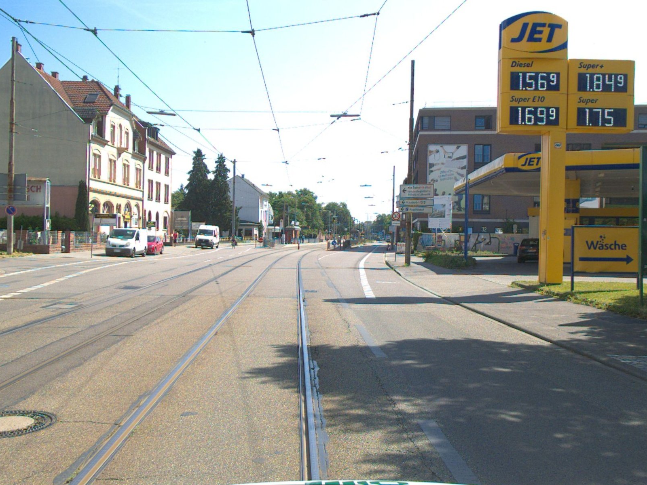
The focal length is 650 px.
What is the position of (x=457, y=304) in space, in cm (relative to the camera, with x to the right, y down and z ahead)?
(326, 144, 1597)

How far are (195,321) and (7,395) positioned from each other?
17.6 feet

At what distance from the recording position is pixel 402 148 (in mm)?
38746

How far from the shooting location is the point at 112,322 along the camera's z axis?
11024 millimetres

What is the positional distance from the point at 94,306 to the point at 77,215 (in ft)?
148

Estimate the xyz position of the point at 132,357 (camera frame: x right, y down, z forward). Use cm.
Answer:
(-231, 133, 790)

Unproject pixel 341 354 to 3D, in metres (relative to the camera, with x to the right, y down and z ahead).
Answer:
(0.23, 1.38, 8.45)

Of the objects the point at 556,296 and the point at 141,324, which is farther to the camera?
the point at 556,296

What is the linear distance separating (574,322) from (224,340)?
6.62 m

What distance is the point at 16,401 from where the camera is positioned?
5803 millimetres

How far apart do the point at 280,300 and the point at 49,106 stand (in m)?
48.6

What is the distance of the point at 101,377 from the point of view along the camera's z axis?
6907 millimetres

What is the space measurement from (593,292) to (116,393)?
42.9ft

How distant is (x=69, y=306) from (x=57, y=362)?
6.19m

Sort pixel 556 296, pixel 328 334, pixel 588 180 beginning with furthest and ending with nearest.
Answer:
pixel 588 180
pixel 556 296
pixel 328 334

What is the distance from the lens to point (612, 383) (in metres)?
7.04

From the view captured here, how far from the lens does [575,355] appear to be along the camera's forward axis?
881 cm

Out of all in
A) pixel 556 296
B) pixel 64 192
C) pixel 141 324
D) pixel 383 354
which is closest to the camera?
pixel 383 354

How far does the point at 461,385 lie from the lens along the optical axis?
680 cm

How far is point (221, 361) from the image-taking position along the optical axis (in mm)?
7810

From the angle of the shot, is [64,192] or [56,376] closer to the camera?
[56,376]

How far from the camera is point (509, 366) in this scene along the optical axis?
790 cm

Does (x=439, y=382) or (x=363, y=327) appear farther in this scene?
(x=363, y=327)
